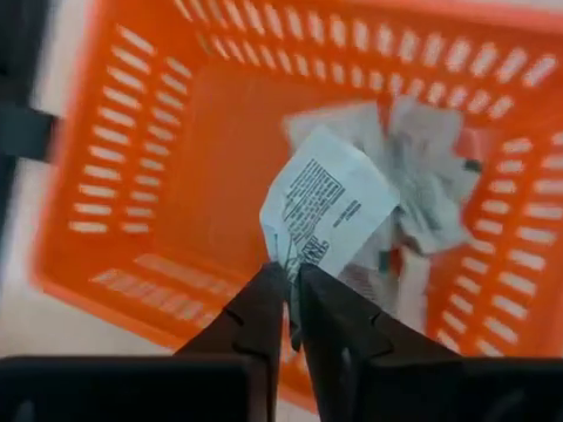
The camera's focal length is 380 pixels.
1. What's the camera depth reading for the white sachet at <326, 211>, in inches?
approximately 4.4 inches
2. What's the camera depth reading for the orange tray at <168, 152>, in inches?
approximately 6.7 inches
3. What's the camera depth reading for pixel <181, 254>, in inches?
approximately 6.7 inches
4. What's the camera depth reading for pixel <466, 179>, in inches?
approximately 5.7 inches
5. What's the camera depth reading for pixel <501, 124>, in inches?
approximately 5.6 inches
6. What's the camera depth reading for pixel <155, 227>, in inches?
approximately 6.9 inches
